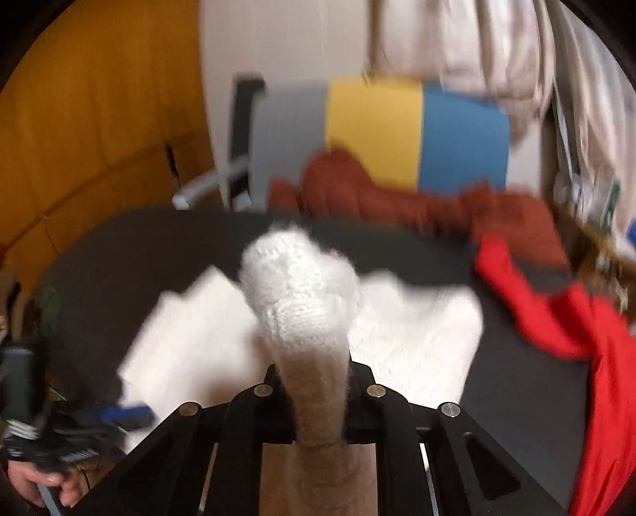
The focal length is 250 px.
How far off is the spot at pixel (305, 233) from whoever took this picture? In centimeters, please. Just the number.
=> 46.7
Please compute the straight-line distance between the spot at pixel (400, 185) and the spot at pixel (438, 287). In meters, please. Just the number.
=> 0.659
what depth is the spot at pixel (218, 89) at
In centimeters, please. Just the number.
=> 107.3
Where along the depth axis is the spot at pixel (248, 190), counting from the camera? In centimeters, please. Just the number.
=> 113.5
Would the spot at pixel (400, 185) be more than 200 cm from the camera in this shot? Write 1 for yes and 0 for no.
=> 0
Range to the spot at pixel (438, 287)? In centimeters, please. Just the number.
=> 34.5
